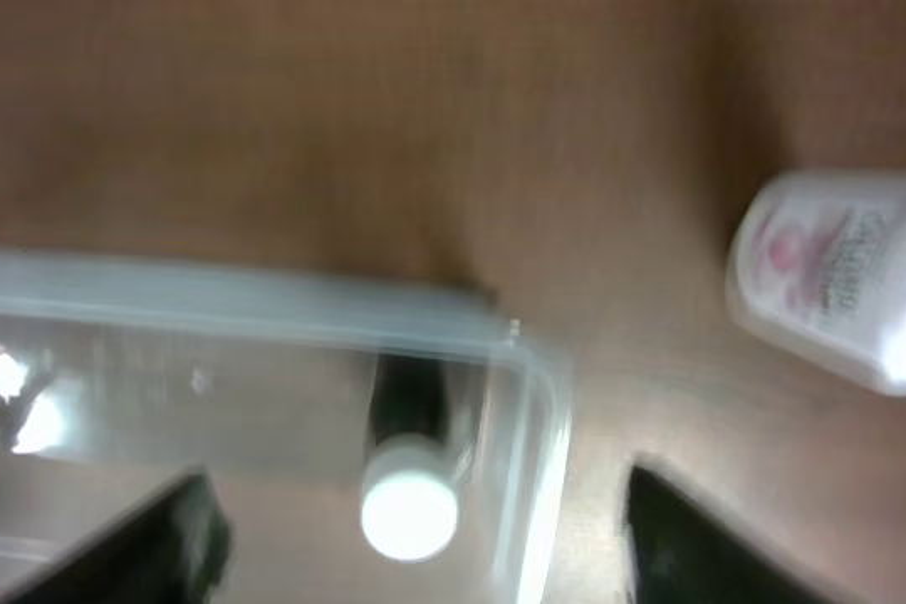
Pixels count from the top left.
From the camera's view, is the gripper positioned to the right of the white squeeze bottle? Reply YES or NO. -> NO
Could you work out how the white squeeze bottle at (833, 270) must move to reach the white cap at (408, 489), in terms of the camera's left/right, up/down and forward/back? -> Left 15.0 cm, down 6.8 cm, back 2.3 cm
